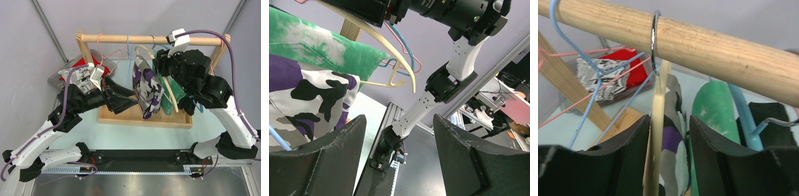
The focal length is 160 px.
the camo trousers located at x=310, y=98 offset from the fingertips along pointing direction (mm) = 71
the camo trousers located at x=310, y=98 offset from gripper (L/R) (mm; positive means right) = -134
